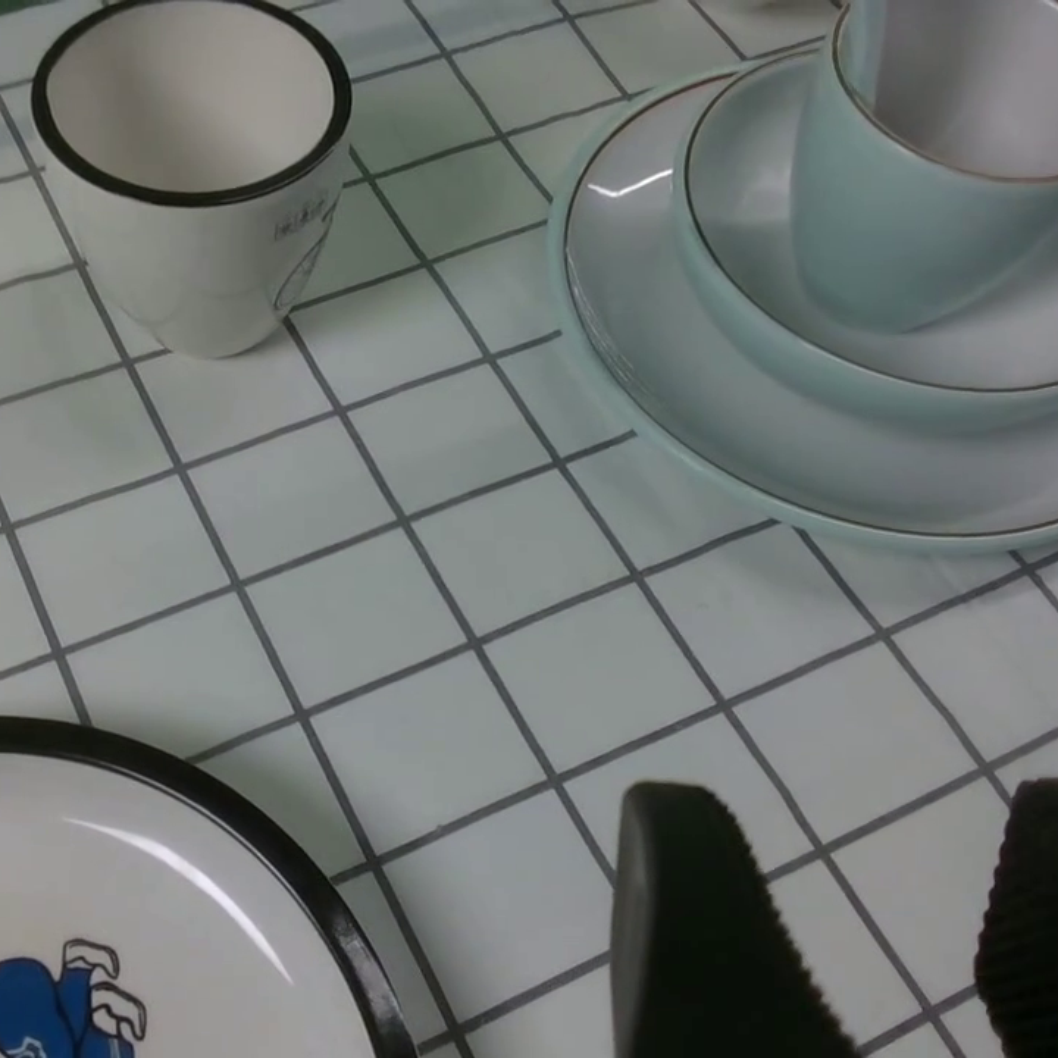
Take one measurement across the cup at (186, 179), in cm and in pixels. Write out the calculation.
Real span ≈ 7.1 cm
Opposite edges: (47, 179), (343, 179)
Span in pixels = 343 - 47 = 296 px
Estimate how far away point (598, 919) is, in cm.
30.2
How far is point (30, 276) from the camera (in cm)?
39.8
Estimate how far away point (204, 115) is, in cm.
36.0
